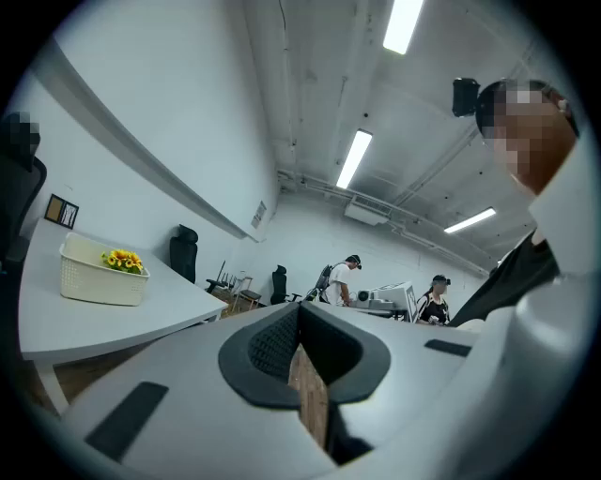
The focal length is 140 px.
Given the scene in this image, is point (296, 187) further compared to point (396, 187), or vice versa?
point (296, 187)

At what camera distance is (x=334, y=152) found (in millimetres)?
2193

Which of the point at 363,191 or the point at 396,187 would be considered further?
the point at 363,191

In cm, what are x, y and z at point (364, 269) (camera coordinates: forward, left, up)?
(315.9, -157.5, -79.6)

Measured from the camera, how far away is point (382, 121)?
1468mm

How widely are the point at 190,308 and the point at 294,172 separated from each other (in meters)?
2.76

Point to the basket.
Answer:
(101, 278)

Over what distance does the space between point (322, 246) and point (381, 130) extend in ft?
8.32

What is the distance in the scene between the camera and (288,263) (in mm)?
3195

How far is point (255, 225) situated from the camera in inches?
109.84

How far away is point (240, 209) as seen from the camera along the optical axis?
2085 mm

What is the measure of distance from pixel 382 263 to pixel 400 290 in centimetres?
361.7

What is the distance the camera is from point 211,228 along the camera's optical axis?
1.76 meters

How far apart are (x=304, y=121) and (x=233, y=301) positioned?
3294 millimetres

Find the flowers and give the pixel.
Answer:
[124, 261]

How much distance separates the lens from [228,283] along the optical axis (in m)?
2.21

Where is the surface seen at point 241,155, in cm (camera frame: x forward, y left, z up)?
(161.9, 73.8, 105.6)

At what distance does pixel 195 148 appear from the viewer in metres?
0.97

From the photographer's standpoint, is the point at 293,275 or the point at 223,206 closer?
the point at 223,206
